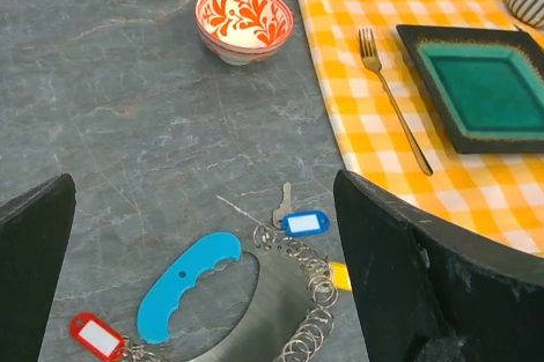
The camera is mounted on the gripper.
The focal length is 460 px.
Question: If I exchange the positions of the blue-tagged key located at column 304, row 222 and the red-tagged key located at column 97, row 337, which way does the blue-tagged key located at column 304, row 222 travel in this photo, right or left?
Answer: left

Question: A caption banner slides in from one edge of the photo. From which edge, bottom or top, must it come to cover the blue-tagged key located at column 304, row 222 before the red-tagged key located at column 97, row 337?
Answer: top

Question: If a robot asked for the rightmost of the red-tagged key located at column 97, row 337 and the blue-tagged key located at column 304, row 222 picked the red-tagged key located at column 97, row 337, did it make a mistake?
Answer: yes

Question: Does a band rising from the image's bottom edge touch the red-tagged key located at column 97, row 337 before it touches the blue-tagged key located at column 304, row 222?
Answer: yes

